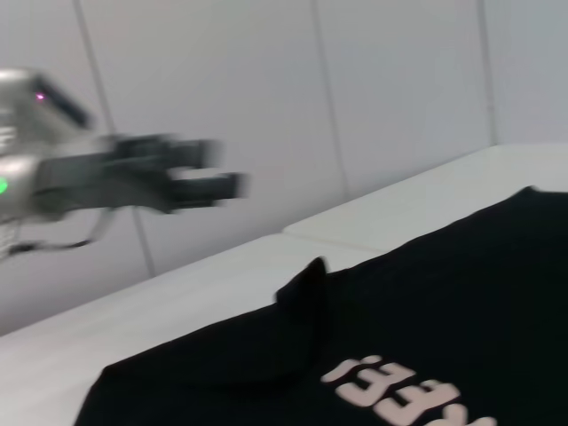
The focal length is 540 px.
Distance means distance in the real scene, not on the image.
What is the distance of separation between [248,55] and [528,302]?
2.011 feet

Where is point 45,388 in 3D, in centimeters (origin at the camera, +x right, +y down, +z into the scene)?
(-23.4, 16.7, 52.2)

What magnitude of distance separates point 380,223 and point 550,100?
0.49 metres

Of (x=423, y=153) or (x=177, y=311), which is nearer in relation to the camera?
(x=177, y=311)

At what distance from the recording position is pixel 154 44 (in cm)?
82.5

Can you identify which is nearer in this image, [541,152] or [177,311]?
[177,311]

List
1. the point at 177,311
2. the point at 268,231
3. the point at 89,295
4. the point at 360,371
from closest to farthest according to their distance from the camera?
the point at 360,371 < the point at 177,311 < the point at 89,295 < the point at 268,231

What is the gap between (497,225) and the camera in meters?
0.67

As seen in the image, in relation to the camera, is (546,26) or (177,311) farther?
(546,26)

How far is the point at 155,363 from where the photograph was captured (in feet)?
1.65

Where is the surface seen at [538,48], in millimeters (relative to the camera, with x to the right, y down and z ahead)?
(473, -316, 1033)

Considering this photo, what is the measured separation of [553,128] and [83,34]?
0.86m

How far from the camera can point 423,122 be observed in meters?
1.09

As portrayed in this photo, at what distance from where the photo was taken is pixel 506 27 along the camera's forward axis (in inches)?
42.17

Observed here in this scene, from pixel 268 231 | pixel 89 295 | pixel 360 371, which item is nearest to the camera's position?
pixel 360 371

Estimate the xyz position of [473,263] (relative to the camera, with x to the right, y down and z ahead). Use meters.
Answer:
(0.196, 0.052, 0.577)

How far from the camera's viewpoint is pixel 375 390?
389mm

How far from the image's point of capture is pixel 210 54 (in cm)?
86.7

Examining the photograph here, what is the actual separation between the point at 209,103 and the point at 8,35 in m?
0.29

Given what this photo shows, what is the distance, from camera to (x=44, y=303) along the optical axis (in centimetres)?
79.0

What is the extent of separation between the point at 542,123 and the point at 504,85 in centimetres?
11.1

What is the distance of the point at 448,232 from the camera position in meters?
0.69

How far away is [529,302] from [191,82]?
1.984 ft
